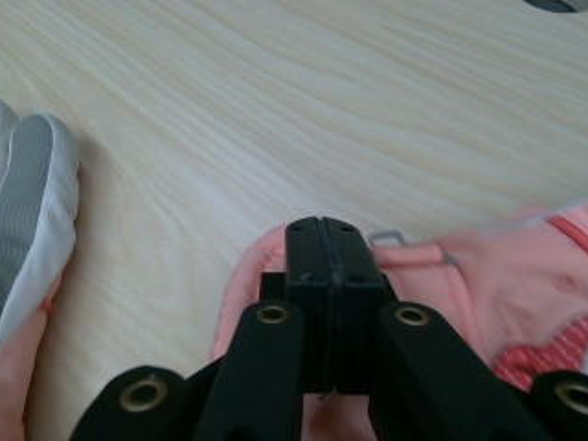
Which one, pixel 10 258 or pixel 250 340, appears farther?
pixel 10 258

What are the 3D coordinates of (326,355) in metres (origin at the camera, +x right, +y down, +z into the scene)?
(0.006, 0.028, 0.082)

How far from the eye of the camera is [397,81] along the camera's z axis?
207 millimetres

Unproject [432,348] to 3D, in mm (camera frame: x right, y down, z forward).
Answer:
(22, 21, 66)

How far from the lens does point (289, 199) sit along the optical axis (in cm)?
17.3

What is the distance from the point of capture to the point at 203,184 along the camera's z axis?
177 mm

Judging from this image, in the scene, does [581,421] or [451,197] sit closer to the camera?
[581,421]

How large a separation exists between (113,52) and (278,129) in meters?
0.111

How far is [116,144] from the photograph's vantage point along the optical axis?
0.619ft

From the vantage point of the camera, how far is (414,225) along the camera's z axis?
16.6 centimetres

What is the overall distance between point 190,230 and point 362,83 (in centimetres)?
11.6

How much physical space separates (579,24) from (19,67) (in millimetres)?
314

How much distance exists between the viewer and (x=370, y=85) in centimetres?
20.6

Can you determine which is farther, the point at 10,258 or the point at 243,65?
the point at 243,65

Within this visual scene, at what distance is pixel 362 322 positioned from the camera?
3.19 inches

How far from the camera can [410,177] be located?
7.00 inches

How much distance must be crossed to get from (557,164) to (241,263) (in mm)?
147

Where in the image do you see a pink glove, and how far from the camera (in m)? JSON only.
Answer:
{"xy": [533, 294], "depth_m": 0.128}
